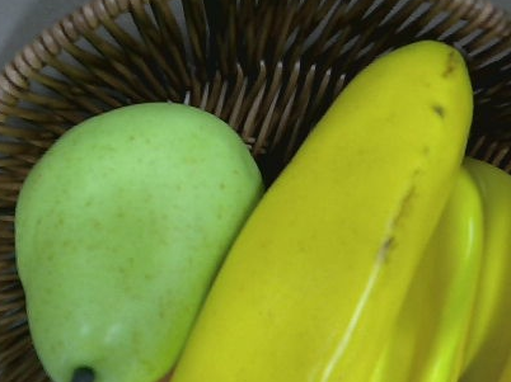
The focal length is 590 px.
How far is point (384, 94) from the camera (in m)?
0.148
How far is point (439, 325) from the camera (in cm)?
16.5
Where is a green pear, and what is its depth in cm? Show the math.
Pixel: (132, 208)
Endpoints: (47, 372), (185, 106)
Size in the image = √((185 − 47)² + (372 − 106)²) = 300 px
Real size ≈ 7.8 cm
Distance = focal length × real size / size in the image = 590 × 7.8 / 300 = 15.3 cm
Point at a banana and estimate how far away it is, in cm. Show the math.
Pixel: (294, 324)
Endpoints: (244, 225), (406, 292)
Size in the image = √((406 − 244)² + (292 − 225)²) = 175 px
Real size ≈ 4.0 cm
Distance = focal length × real size / size in the image = 590 × 4.0 / 175 = 13.5 cm
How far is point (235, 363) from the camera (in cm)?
12.7
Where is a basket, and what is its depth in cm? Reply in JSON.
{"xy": [252, 37], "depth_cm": 18.3}
